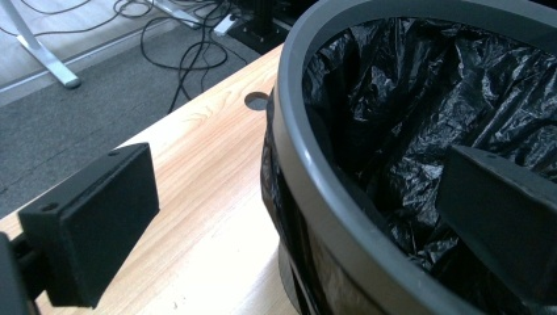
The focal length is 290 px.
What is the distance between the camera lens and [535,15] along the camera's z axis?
0.686ft

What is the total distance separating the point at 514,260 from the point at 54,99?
5.493 feet

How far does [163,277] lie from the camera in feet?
1.106

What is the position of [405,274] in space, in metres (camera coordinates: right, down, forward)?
(0.039, 0.036, 0.088)

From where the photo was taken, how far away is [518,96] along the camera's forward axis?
0.695 ft

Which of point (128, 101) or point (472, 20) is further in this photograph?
point (128, 101)

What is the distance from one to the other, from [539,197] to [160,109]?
1.424 m

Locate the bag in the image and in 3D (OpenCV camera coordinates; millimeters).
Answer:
(419, 99), at (124, -51, 249)

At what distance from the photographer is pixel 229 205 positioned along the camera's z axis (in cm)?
39.9

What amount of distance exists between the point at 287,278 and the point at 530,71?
11.37 inches

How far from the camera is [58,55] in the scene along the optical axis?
1.475m

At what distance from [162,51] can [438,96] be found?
5.390ft

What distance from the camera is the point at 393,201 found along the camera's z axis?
240 mm

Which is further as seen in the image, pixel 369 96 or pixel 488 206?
pixel 369 96

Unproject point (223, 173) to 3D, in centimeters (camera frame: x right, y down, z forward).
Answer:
(-8.2, 2.5, 42.7)

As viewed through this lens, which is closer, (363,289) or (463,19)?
(363,289)

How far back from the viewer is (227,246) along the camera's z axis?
366 mm

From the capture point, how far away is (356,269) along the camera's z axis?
0.103 metres
